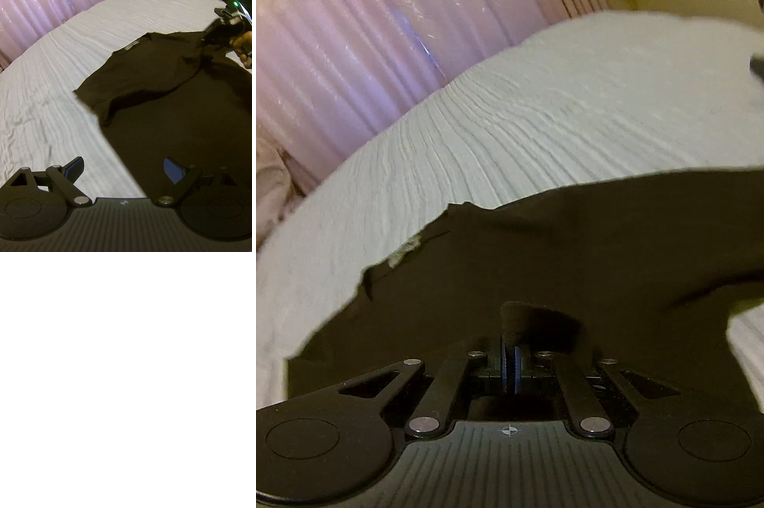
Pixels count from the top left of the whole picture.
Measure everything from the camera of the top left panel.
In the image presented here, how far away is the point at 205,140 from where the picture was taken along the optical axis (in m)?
0.269

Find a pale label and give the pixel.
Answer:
(132, 45)

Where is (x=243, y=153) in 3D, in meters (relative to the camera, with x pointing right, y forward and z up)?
(0.257, 0.233, -0.058)

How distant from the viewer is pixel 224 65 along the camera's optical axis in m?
0.335

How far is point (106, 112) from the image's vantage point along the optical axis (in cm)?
33.8

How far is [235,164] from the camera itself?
0.230 m

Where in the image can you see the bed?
[49,97]

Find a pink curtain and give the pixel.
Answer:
[20, 21]

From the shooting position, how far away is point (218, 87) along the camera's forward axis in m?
0.316

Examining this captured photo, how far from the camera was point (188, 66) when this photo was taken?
1.173 feet

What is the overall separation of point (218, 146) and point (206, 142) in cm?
3.1

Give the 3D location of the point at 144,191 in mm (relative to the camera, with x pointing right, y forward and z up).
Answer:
(34, 250, -122)

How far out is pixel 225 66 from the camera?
13.12 inches

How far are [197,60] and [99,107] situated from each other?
12.25 inches

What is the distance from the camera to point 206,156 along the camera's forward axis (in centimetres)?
25.3

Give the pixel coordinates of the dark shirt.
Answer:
(194, 120)
